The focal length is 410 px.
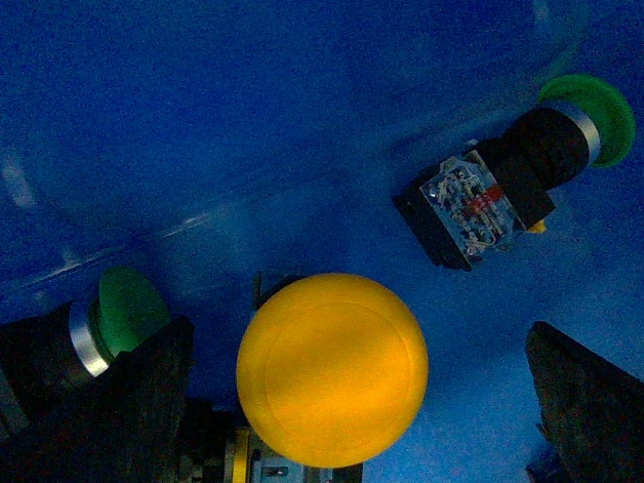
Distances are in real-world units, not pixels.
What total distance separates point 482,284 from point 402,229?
41 millimetres

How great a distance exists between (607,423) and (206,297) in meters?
0.126

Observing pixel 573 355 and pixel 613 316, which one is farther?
pixel 613 316

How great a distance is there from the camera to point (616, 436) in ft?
0.239

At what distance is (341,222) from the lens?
167 millimetres

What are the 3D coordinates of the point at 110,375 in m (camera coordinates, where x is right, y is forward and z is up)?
(-0.041, 0.079, -0.026)

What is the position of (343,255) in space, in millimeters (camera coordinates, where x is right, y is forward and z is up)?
(8, 165, -6)

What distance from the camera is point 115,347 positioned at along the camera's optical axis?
11.6cm

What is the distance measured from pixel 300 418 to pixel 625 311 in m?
0.173

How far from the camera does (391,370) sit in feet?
0.261

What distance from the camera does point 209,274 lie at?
0.155 metres

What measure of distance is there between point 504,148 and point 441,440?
11.7cm

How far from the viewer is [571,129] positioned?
142mm

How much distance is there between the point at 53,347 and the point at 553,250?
19.0 cm

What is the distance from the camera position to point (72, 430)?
0.065 meters

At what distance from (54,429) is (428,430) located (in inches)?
5.47

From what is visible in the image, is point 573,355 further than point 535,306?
No

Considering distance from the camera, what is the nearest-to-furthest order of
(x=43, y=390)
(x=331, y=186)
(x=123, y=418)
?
(x=123, y=418)
(x=43, y=390)
(x=331, y=186)

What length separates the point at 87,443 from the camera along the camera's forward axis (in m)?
0.063

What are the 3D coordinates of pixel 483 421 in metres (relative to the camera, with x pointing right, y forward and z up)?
(0.067, 0.168, -0.075)

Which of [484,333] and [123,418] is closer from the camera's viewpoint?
[123,418]

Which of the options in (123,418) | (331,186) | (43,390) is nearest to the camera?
(123,418)

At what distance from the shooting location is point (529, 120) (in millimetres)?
149
